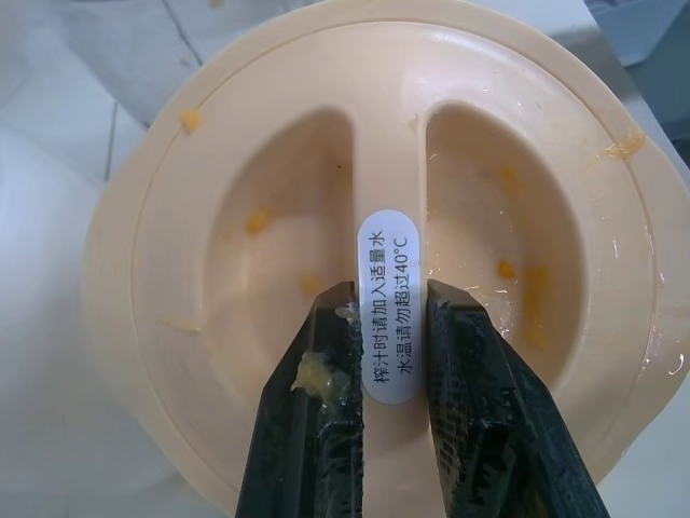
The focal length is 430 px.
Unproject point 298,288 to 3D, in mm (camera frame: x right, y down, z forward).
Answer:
(-12, 8, 117)

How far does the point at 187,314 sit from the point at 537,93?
0.332 feet

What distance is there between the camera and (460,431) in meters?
0.07

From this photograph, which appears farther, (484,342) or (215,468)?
(215,468)

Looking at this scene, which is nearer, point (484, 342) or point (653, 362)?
point (484, 342)

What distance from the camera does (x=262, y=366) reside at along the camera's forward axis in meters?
0.12

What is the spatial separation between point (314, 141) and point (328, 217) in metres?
0.02

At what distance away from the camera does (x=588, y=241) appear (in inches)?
3.91

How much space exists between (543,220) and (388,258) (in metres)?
0.04

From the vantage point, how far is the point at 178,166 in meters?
0.10

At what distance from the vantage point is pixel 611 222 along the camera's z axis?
0.10 meters

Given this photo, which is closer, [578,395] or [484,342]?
[484,342]

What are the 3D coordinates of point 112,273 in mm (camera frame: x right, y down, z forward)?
(-55, 3, 102)

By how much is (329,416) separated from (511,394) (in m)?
0.03

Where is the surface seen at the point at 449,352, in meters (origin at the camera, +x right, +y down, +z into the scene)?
(0.019, 0.016, 0.073)

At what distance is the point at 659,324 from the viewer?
0.10 metres

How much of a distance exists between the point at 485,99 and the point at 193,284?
3.28 inches

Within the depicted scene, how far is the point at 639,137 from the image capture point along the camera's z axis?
0.10 meters

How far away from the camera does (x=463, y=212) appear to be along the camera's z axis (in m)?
0.12

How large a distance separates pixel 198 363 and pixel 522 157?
9.4 centimetres

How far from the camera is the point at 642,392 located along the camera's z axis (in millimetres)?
95
